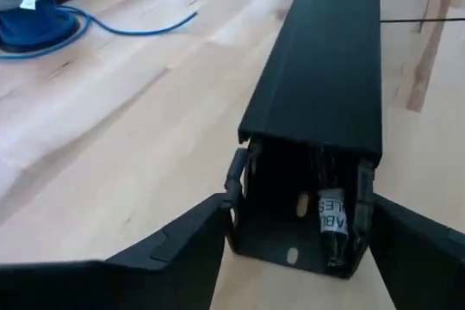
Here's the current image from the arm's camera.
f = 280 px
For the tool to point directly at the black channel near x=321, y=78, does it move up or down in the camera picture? up
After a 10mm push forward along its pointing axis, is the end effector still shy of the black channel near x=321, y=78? yes
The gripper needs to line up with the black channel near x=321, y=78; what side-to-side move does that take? 10mm right
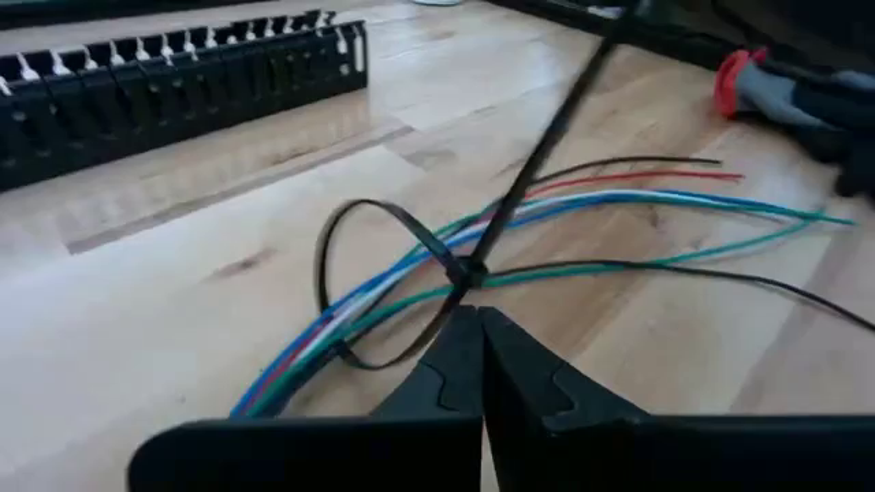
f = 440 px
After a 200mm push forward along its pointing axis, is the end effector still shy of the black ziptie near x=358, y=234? no
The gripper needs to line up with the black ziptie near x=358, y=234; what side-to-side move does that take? 50mm left
